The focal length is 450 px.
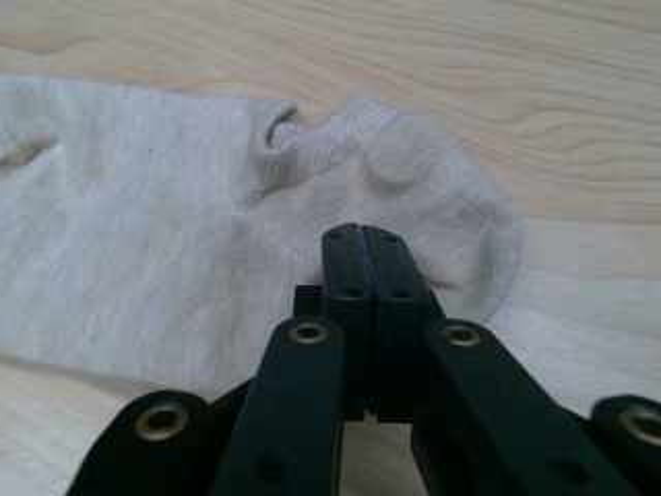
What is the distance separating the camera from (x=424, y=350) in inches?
2.82

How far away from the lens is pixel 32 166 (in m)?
0.118

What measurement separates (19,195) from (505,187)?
13.2 centimetres

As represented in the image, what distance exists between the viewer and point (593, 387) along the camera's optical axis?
0.362 ft

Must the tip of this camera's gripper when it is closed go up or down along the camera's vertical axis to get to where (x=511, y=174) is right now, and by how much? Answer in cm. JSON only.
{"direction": "up", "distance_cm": 2.8}

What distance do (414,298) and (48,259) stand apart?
8.2 cm

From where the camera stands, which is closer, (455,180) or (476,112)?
(455,180)

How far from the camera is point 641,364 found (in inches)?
4.43

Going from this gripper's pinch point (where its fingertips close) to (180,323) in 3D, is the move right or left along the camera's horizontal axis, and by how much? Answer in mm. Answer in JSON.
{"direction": "left", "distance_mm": 38}

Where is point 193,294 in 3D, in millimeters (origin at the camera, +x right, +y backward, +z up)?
(-30, -96, -10)

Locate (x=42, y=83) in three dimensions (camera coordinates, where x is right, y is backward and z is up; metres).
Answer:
(-0.088, -0.134, 0.050)

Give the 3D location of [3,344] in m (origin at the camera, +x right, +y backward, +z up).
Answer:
(-0.081, -0.109, -0.024)

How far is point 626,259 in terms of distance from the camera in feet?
0.406

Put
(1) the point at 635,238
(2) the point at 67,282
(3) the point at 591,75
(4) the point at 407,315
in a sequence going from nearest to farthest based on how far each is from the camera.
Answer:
(4) the point at 407,315 → (2) the point at 67,282 → (1) the point at 635,238 → (3) the point at 591,75

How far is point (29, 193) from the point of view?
11.1 centimetres

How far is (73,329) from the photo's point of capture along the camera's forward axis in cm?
9.6

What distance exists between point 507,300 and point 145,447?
9.0 cm

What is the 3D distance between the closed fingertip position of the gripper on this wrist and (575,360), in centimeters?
5.9

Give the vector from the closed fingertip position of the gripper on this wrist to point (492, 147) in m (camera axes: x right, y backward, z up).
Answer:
(0.043, -0.025, 0.037)

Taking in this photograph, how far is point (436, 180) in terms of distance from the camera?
109 millimetres

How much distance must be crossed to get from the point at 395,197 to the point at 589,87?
0.087 metres

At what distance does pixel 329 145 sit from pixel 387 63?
0.052 metres

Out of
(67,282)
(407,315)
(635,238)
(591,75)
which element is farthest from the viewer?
(591,75)

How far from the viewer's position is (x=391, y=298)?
0.074m

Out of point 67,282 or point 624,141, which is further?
point 624,141

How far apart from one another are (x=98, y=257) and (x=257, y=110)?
59 mm

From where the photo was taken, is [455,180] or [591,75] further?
[591,75]
